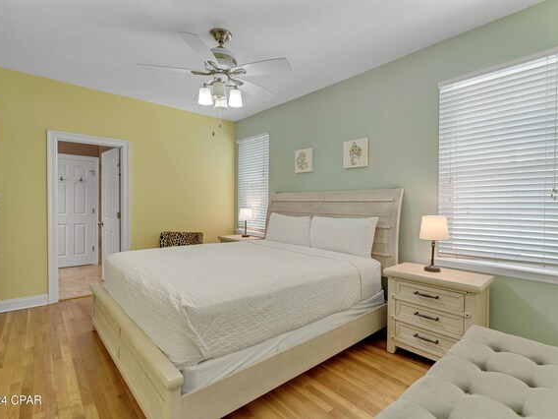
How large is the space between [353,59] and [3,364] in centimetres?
385

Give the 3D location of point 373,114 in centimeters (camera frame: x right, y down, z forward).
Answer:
(99, -99, 317)

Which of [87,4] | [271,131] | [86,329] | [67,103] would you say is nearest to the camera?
[87,4]

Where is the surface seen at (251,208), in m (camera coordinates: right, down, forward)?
(-0.43, -0.02, 4.94)

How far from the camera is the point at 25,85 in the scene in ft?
11.3

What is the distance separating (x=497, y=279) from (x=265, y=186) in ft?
10.3

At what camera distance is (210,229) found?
504 cm

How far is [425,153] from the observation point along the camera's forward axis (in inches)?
108

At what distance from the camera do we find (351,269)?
2421mm

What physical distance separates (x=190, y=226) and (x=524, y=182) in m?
4.13

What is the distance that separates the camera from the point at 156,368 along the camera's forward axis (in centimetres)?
148

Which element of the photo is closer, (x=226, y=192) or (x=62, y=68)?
(x=62, y=68)

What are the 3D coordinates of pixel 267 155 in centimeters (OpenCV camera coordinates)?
(-17, -81, 462)

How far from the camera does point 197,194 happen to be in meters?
4.87

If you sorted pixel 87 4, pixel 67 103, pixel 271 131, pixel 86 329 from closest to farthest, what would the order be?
pixel 87 4 → pixel 86 329 → pixel 67 103 → pixel 271 131

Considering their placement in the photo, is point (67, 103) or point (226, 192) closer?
point (67, 103)

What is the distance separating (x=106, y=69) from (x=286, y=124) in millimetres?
2192

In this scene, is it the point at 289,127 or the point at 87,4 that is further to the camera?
the point at 289,127

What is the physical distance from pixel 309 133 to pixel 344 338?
2.53m

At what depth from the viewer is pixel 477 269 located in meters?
2.42

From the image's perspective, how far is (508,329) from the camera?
89.7 inches

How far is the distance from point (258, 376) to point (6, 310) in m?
3.26

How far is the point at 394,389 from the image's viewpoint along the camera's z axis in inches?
79.5
